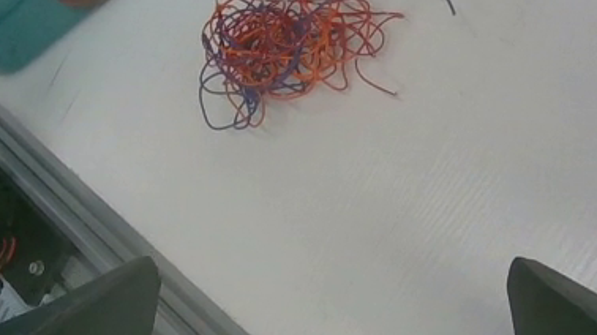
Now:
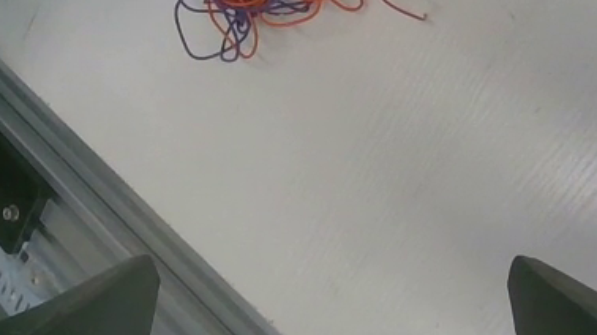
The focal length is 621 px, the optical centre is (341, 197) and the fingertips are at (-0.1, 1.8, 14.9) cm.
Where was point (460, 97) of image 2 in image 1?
[423, 154]
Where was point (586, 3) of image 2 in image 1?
[515, 82]
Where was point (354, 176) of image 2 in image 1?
[340, 220]
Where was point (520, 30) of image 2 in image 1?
[467, 103]
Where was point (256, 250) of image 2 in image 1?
[256, 287]
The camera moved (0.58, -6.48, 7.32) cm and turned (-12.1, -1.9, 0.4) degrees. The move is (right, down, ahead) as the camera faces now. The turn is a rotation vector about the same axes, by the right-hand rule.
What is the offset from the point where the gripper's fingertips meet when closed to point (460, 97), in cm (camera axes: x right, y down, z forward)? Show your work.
Match in image 1: (423, 154)
Lens distortion: small
Corrected for the turn = (423, 154) rotated by (12.1, 1.9, -0.4) degrees = (447, 17)
Parallax in y = 17 - 97 = -80 px
Pixels from centre = 17 - 197 = -180 px
Depth = (focal length * move down - pixels from centre * move ahead) / parallax = (621 * (-6.48) - (-180) * 7.32) / (-80) = (-4024.08 - (-1317.6)) / (-80) = -2706.48 / (-80) = 33.8 cm
Right of the camera = (x - centre x) * depth / focal length = (460 - 341) * 33.8 / 621 = 6.5 cm
Down from the camera = (y - centre y) * depth / focal length = (97 - 197) * 33.8 / 621 = -5.4 cm
From the fingertips = (right, down, depth) - fingertips = (6.5, -5.4, 33.8) - (-0.1, 1.8, 14.9) = (6.6, -7.2, 18.9) cm
Would the fingertips close on that exact spot? no
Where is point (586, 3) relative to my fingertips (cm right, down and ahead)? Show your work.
Match in image 1: (515, 82)
Lens distortion: small
Corrected for the turn = (515, 82) rotated by (12.1, 1.9, -0.4) degrees = (548, -65)
Parallax in y = -65 - 3 = -68 px
Pixels from centre = -65 - 197 = -262 px
Depth = (focal length * move down - pixels from centre * move ahead) / parallax = (621 * (-6.48) - (-262) * 7.32) / (-68) = (-4024.08 - (-1917.84)) / (-68) = -2106.24 / (-68) = 31.0 cm
Right of the camera = (x - centre x) * depth / focal length = (586 - 341) * 31.0 / 621 = 12.2 cm
Down from the camera = (y - centre y) * depth / focal length = (3 - 197) * 31.0 / 621 = -9.7 cm
From the fingertips = (right, down, depth) - fingertips = (12.2, -9.7, 31.0) - (-0.1, 1.8, 14.9) = (12.3, -11.5, 16.1) cm
Would the fingertips close on that exact spot? no
